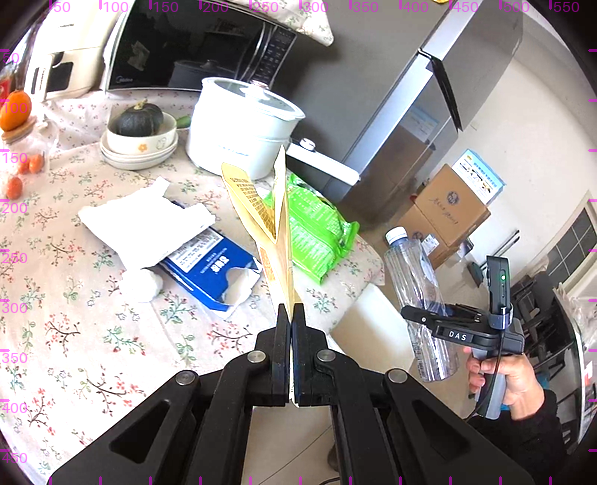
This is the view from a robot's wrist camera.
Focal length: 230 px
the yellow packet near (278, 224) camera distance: 11 centimetres
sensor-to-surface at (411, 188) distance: 112 centimetres
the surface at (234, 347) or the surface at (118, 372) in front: The surface at (118, 372)
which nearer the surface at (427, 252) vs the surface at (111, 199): The surface at (111, 199)
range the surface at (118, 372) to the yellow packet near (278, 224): 22 centimetres
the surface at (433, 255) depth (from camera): 105 centimetres
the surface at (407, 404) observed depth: 5 centimetres
